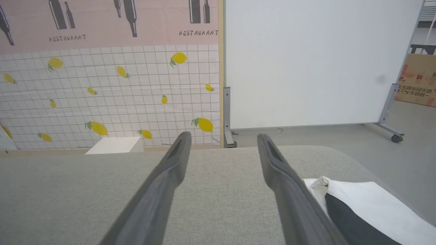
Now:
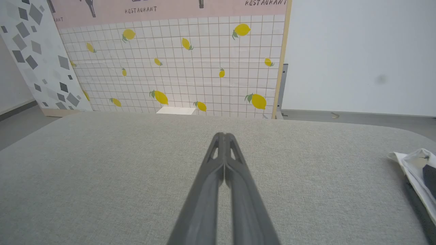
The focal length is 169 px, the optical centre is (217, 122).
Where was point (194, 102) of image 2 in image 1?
[138, 131]
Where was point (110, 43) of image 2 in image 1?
[34, 72]
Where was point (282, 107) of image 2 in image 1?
[231, 127]
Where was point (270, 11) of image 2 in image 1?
[204, 40]
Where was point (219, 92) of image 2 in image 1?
[164, 119]
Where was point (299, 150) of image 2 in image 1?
[219, 188]
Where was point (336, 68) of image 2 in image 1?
[272, 88]
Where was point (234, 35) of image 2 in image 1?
[172, 63]
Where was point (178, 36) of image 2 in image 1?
[112, 64]
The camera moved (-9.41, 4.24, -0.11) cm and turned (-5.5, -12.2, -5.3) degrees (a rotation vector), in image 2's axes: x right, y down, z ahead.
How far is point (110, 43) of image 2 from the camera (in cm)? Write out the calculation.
Match in image 1: (34, 72)
Lens distortion: too large to triangulate
Estimated depth ≈ 92.7 cm
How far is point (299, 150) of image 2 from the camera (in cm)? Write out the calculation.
Match in image 1: (219, 188)
Lens distortion: small
With the camera's turn undone = (219, 188) rotated by (5.5, 12.2, 5.3) degrees = (250, 173)
Disparity in x = 250 - 299 = -49 px
Pixels from centre = 250 - 217 = 33 px
Depth = (focal length × move right - pixels from centre × move ahead) / disparity = (169 × (-9.41) - 33 × (-0.11)) / (-49) = (-1590.29 - (-3.63)) / (-49) = -1586.66 / (-49) = 32.4 cm
